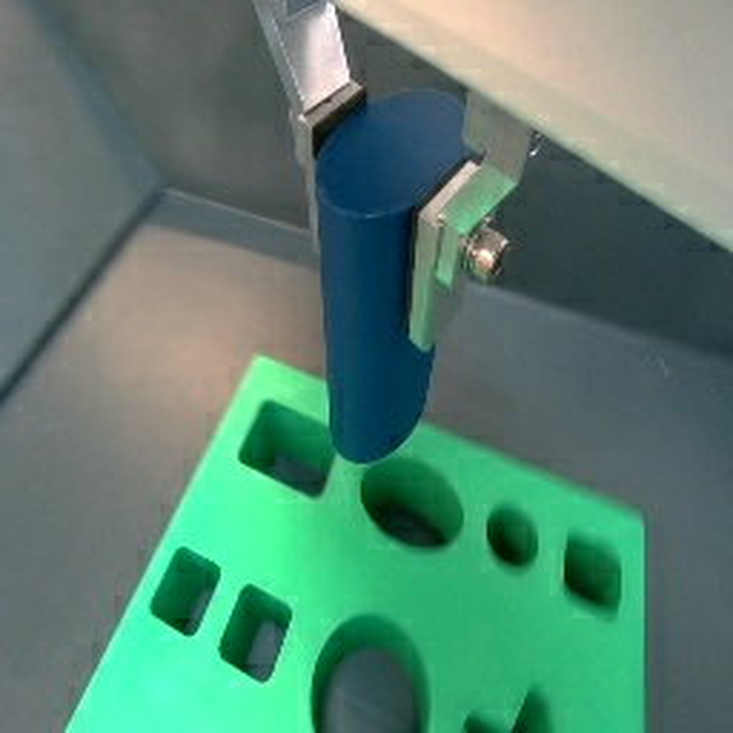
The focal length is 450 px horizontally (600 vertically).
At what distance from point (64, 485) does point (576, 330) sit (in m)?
0.39

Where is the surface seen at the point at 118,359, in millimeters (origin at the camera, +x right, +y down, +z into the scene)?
(-186, -4, 345)

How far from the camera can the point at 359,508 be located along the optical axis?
0.23 m

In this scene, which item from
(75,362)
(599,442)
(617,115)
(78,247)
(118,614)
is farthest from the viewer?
(78,247)

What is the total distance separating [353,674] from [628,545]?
15.2cm

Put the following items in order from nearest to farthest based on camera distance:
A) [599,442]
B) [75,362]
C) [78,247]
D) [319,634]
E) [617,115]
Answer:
[617,115], [319,634], [599,442], [75,362], [78,247]

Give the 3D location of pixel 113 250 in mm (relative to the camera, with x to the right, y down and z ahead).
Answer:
(-224, -79, 405)

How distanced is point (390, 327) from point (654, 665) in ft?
0.76

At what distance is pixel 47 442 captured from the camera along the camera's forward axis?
0.31 metres

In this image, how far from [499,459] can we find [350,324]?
148 millimetres

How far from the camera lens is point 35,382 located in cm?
33.5

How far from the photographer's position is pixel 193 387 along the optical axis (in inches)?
13.07

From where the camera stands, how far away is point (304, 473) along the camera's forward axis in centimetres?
29.8

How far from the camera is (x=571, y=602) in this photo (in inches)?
8.36

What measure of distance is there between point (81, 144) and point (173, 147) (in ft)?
0.25

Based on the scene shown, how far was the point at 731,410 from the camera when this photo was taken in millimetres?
321

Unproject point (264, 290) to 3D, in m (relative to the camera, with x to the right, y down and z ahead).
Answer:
(-0.079, -0.048, 0.379)

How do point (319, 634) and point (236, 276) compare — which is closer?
point (319, 634)

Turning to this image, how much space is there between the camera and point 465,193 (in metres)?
0.11

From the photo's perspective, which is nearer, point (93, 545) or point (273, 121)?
point (93, 545)

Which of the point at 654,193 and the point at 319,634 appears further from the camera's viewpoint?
the point at 319,634

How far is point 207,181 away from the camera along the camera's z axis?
42.6 cm

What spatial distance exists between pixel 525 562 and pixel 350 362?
158mm
